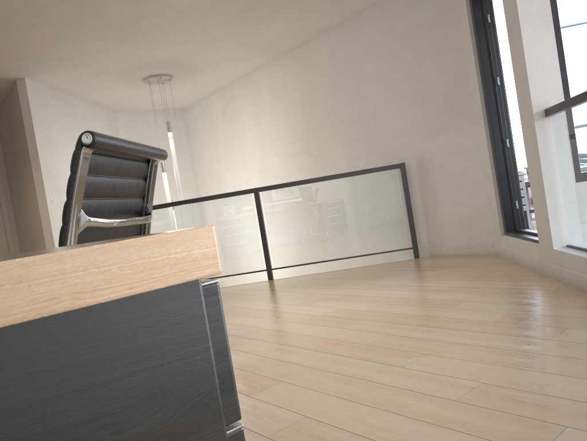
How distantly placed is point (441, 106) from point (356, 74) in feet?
3.87

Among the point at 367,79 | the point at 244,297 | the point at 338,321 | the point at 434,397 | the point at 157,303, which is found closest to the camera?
the point at 157,303

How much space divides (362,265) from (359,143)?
1432 mm

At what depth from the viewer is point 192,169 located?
8.88m

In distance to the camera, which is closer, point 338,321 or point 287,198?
point 338,321

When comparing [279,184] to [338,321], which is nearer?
[338,321]

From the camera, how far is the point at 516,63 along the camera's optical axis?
3.44 m

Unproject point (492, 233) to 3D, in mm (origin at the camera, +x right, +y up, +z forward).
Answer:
(1835, -119, 4696)

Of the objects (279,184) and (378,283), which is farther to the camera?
(279,184)

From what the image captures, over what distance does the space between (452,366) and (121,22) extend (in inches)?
168

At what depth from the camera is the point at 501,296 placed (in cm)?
310

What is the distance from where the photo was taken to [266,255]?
5.45m

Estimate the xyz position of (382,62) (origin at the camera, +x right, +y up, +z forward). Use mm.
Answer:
(939, 1675, 5391)

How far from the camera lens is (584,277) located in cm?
288

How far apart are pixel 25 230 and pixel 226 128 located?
3.17m

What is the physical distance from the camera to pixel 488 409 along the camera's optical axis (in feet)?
5.40

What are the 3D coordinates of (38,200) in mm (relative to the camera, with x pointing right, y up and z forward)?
(-2963, 230, 5912)

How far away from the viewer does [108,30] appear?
490 cm

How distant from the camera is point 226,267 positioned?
553 cm

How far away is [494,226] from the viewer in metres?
4.60

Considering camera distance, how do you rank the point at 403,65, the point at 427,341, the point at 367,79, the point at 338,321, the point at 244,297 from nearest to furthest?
the point at 427,341 < the point at 338,321 < the point at 244,297 < the point at 403,65 < the point at 367,79

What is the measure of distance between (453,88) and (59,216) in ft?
15.3

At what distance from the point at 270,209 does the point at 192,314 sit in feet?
16.6
